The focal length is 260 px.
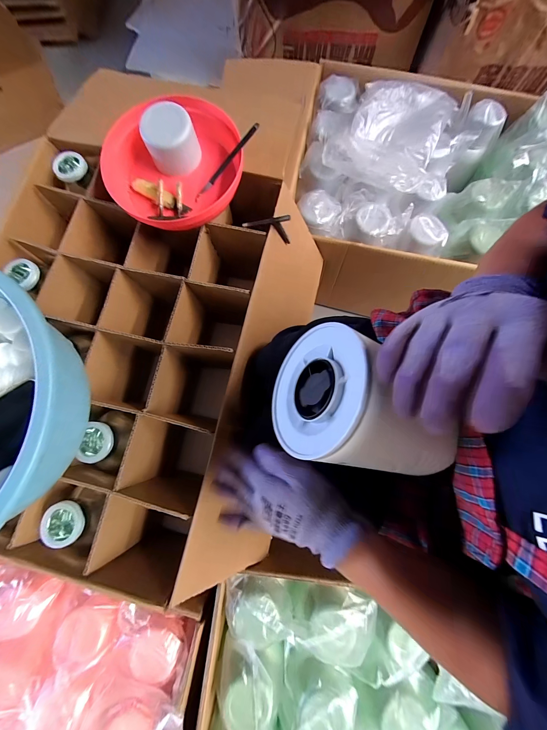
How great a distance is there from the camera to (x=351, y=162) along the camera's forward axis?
658 millimetres

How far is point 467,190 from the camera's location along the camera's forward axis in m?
0.67

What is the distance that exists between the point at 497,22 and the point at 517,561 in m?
1.52

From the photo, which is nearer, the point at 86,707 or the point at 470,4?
the point at 86,707

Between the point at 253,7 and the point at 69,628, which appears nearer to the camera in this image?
the point at 69,628

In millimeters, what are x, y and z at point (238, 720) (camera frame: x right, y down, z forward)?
(-56, 568, 423)

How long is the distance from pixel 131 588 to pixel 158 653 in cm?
20.8

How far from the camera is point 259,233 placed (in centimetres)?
46.4

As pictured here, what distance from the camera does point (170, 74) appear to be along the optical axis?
1246 mm

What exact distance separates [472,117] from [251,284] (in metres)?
0.82

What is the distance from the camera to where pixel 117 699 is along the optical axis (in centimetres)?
42.8

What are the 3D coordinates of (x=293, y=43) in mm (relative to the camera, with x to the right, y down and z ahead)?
(77, -1225, 1007)

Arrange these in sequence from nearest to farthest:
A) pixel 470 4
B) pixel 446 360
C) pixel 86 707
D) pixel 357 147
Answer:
pixel 446 360
pixel 86 707
pixel 357 147
pixel 470 4

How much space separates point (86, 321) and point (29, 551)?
0.41 m

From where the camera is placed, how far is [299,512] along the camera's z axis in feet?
0.82

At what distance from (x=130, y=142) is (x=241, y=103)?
284 millimetres

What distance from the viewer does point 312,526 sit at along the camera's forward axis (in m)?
0.25

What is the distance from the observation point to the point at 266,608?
0.45 m

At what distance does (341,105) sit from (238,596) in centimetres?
123.9

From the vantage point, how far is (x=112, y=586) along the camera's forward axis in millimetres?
347

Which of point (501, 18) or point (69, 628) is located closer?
point (69, 628)

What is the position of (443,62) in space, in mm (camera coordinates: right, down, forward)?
(585, -1039, 911)

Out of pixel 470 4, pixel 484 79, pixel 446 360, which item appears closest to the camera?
pixel 446 360
